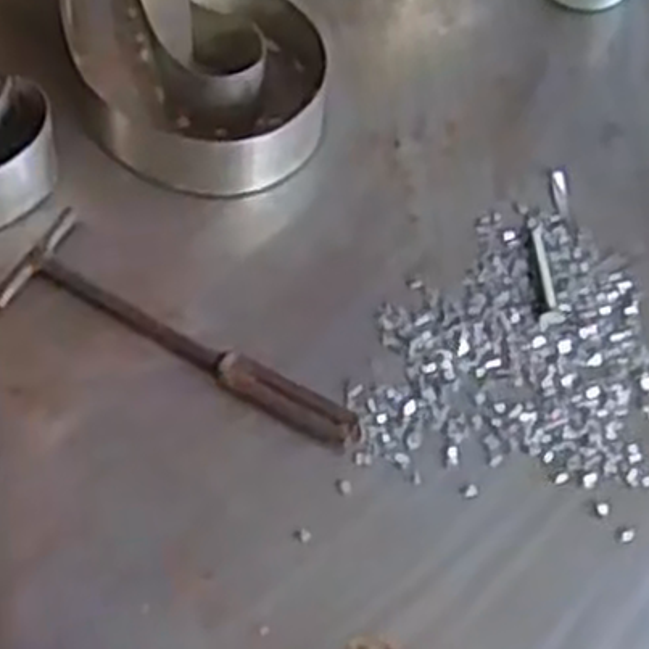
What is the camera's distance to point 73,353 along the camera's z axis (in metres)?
0.72

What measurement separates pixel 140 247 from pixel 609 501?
30.6 centimetres

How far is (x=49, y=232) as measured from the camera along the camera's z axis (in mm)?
766

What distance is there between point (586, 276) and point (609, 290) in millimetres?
16

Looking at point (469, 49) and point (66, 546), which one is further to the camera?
point (469, 49)

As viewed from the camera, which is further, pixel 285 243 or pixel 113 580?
pixel 285 243

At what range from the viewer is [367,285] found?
0.76 meters

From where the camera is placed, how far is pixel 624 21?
3.007 feet

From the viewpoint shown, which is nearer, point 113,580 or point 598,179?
point 113,580

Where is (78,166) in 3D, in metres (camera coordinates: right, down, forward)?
(-0.157, -0.101, 0.797)

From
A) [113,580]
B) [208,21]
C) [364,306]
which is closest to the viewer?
[113,580]

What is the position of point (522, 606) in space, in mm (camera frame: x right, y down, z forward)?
(100, 143, 668)

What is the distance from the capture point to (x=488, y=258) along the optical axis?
0.78m

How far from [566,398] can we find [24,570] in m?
0.31

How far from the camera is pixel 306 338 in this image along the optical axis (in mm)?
737

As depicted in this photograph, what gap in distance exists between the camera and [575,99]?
866 millimetres

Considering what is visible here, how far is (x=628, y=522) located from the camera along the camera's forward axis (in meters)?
0.70

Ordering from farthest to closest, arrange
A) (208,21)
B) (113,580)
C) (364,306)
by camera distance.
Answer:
(208,21)
(364,306)
(113,580)

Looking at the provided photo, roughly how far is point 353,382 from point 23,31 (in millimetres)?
312

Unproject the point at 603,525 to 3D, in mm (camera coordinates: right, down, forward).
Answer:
(147, 106, 695)

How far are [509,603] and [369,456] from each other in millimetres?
105

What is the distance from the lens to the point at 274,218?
0.79 m
